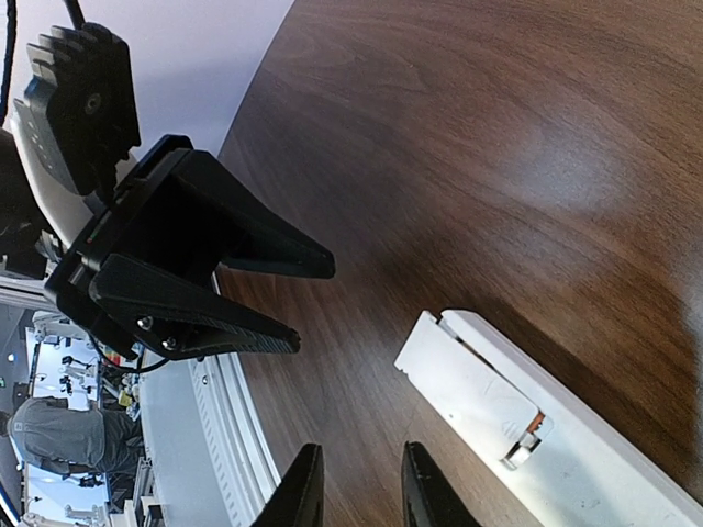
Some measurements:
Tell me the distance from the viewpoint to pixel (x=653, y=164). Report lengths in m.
0.101

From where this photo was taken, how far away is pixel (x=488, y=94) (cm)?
16.3

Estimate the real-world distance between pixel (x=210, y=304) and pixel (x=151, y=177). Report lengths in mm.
69

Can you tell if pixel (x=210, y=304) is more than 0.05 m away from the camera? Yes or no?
yes

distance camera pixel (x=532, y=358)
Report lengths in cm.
12.8

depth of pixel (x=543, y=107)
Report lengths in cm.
13.9

